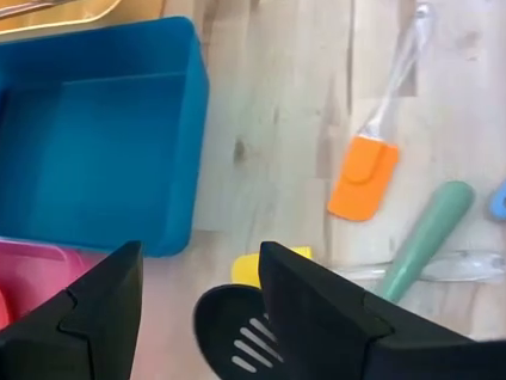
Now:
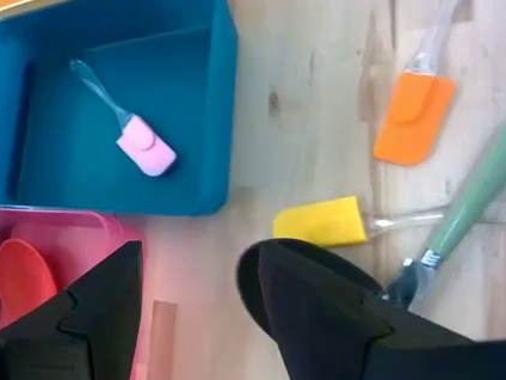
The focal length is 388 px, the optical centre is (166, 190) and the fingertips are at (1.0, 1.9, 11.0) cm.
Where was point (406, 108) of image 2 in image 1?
[357, 169]
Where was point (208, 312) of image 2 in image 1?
[163, 355]
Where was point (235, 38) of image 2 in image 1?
[207, 88]
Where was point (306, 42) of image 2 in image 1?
[271, 98]
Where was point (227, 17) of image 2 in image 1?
[200, 67]
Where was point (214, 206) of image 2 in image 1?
[176, 247]
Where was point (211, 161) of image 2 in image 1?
[176, 205]
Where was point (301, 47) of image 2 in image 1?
[266, 102]
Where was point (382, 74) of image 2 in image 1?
[338, 135]
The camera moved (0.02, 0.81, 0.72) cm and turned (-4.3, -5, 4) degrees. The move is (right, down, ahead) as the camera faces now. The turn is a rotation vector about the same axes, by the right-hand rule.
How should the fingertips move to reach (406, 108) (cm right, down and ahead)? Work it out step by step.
In image 1: (357, 169)
Lens distortion: small, but the parallax is too slight for a reliable depth
Depth by eye ~ 25.4 cm
Right of the camera ~ 15.9 cm
Down from the camera ~ -5.4 cm
From the fingertips = (right, down, depth) - fingertips = (15.9, -5.4, 25.4) - (1.0, 1.9, 11.0) = (14.9, -7.3, 14.4) cm
Between the fingers? no
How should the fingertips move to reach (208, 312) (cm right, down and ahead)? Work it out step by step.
In image 1: (163, 355)
Lens distortion: small
Without the rotation = (163, 355) rotated by (4.3, 5, -4) degrees = (207, 321)
Disparity in y = 321 - 312 = 9 px, too small to triangulate
Depth by eye ~ 30.1 cm
Right of the camera = (x - centre x) * depth / focal length = (208 - 166) * 30.1 / 388 = 3.3 cm
Down from the camera = (y - centre y) * depth / focal length = (312 - 190) * 30.1 / 388 = 9.5 cm
From the fingertips = (right, down, depth) - fingertips = (3.3, 9.5, 30.1) - (1.0, 1.9, 11.0) = (2.3, 7.6, 19.1) cm
Between the fingers? no
